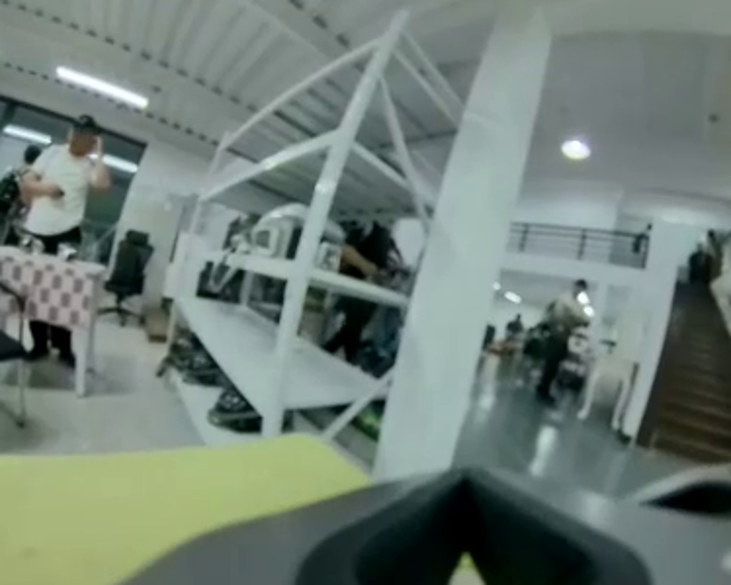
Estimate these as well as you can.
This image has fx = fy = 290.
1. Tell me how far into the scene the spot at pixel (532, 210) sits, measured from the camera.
6.18 m
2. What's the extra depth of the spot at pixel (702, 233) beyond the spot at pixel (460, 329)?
2.75 m
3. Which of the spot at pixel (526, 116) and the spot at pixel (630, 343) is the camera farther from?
The spot at pixel (630, 343)
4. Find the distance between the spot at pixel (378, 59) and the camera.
0.86 m
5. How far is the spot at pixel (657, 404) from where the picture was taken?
1.51 m
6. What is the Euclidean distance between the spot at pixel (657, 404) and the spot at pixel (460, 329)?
2.19 m
